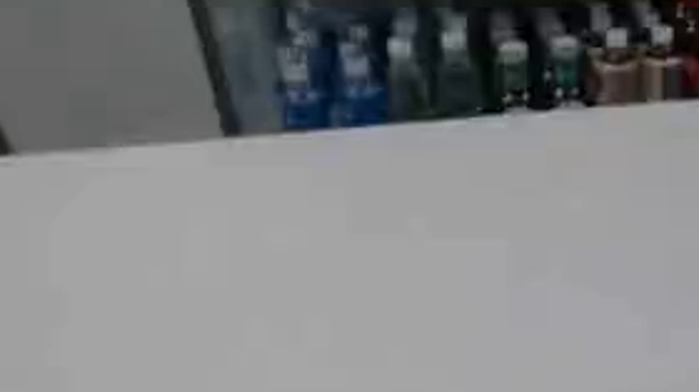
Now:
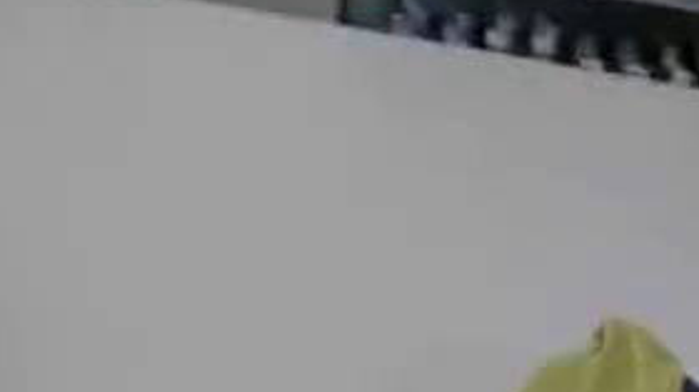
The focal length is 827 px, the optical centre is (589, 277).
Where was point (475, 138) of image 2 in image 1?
[333, 297]
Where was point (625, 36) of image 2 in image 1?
[543, 8]
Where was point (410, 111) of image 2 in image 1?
[236, 272]
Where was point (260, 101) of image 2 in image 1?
[4, 328]
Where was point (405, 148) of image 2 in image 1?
[226, 353]
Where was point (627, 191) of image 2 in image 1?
[569, 330]
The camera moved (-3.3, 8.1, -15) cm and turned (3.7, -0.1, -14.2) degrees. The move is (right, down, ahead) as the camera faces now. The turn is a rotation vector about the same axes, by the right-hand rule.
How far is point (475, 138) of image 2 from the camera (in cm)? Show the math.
Match in image 1: (333, 297)
Lens distortion: small
Without the rotation = (333, 297) rotated by (-3.7, 0.1, 14.2) degrees = (331, 287)
Disparity in y = 287 − 138 = 149 px
Pixels from centre = 287 − 277 = 10 px
Depth = (focal length × move down − pixels from centre × move ahead) / disparity = (827 × 8.1 − 10 × (-15)) / 149 = (6698.7 − (-150)) / 149 = 6848.7 / 149 = 46.0 cm
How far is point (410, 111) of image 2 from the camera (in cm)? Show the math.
Match in image 1: (236, 272)
Lens distortion: small
Without the rotation = (236, 272) rotated by (-3.7, 0.1, 14.2) degrees = (244, 239)
Disparity in x = 244 − 410 = -166 px
Pixels from centre = 244 − 589 = -345 px
Depth = (focal length × move right − pixels from centre × move ahead) / disparity = (827 × (-3.3) − (-345) × (-15)) / (-166) = (-2729.1 − 5175) / (-166) = -7904.1 / (-166) = 47.6 cm
